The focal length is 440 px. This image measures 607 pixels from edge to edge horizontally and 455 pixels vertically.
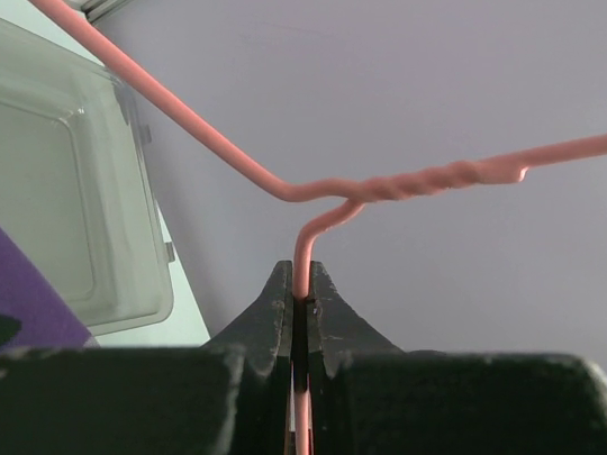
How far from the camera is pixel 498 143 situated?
694mm

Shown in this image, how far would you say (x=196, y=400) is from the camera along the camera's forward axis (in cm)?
3.2

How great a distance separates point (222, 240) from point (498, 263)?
52.2cm

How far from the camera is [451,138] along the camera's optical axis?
2.347ft

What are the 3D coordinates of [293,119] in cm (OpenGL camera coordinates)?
(-1.8, 20.0, -79.9)

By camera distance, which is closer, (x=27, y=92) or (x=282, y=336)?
(x=282, y=336)

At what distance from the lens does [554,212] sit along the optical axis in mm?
686

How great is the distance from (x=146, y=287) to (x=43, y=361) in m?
0.71

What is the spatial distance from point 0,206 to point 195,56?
450 millimetres

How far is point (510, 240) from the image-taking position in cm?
71.6

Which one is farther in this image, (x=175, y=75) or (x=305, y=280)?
(x=175, y=75)

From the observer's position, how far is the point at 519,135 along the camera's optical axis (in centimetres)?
68.1

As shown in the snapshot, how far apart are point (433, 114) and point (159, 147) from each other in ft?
1.80

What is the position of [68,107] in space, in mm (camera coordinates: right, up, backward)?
(-394, 201, -720)

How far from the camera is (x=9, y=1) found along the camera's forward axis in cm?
70.6

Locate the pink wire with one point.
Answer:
(393,184)

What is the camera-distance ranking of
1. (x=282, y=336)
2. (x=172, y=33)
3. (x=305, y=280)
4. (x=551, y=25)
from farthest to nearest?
(x=172, y=33)
(x=551, y=25)
(x=305, y=280)
(x=282, y=336)

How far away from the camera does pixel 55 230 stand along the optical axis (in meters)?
0.64
